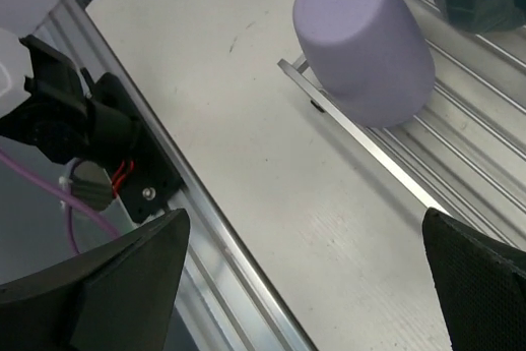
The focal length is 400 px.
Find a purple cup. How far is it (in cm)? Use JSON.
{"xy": [365, 47], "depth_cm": 20.9}
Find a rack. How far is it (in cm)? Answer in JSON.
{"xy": [509, 151], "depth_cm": 30.2}
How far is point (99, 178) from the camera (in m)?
0.465
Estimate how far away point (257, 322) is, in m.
0.348
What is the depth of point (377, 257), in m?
0.323
